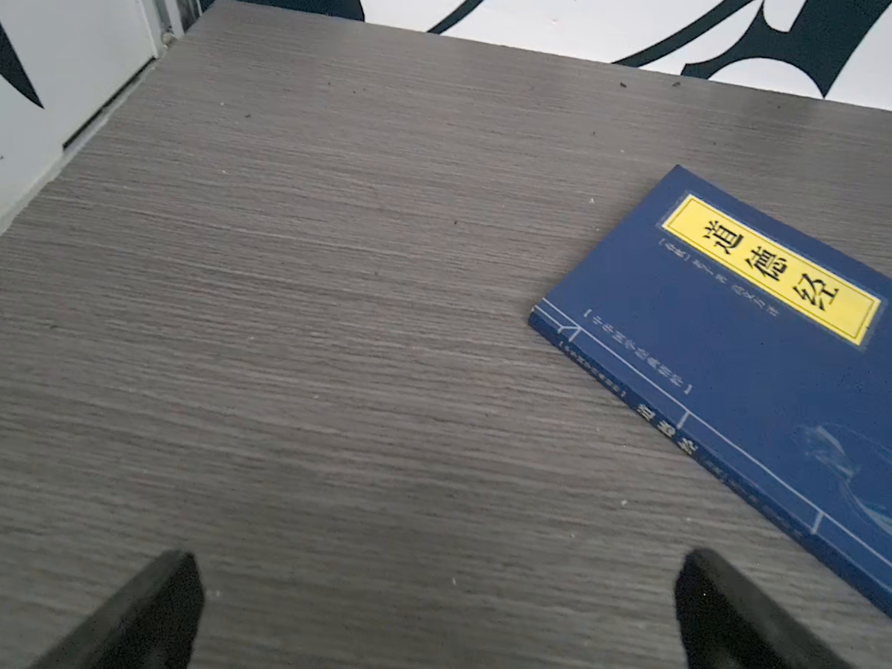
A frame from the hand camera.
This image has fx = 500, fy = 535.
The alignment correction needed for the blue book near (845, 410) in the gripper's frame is 16.0 centimeters right and 3.5 centimeters down.
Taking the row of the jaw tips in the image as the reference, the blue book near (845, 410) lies above it.
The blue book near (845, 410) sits 18.7 centimeters from the gripper's fingertips.
